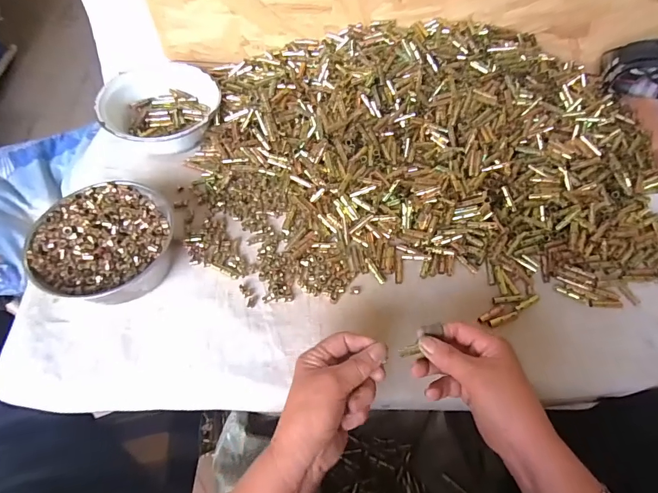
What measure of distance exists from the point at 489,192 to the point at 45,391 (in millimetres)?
592

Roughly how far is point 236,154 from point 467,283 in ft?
1.27

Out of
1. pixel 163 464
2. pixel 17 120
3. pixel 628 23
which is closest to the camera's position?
pixel 163 464

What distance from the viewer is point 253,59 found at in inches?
27.16

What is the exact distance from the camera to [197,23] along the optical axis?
655mm

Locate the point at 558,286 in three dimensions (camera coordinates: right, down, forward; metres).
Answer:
(0.302, 0.051, 0.513)

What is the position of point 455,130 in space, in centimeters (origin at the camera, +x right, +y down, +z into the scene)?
(20.3, -18.5, 61.9)

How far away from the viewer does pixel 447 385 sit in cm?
38.9

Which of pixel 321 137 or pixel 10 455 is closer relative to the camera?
pixel 10 455

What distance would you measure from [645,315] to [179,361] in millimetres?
569

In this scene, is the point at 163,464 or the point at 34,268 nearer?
the point at 34,268

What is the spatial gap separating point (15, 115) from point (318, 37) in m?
1.50

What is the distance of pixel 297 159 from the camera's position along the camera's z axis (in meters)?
0.61

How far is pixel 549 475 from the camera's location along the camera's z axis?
31.5 centimetres

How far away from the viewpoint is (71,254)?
477 mm

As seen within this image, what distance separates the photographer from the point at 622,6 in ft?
1.95

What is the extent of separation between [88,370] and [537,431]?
462 millimetres

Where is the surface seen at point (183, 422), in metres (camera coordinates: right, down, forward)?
(-0.210, 0.256, 0.608)

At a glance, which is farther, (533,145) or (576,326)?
(533,145)

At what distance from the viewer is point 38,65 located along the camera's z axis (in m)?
1.65

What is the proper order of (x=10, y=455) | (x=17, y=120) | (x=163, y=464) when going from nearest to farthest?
(x=10, y=455) → (x=163, y=464) → (x=17, y=120)

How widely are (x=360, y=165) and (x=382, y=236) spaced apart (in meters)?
0.12

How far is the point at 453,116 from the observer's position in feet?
2.03
